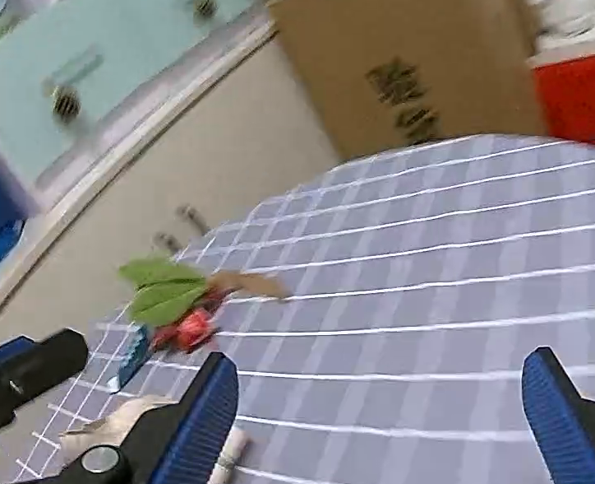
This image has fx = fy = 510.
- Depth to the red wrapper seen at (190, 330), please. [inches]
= 14.7
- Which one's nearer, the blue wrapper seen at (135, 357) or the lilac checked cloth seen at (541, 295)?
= lilac checked cloth
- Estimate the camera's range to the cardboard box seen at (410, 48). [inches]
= 38.0
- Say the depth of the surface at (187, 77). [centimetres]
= 102.8
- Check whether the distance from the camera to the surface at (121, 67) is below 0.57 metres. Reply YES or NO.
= NO.
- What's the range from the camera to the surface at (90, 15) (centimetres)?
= 83.5
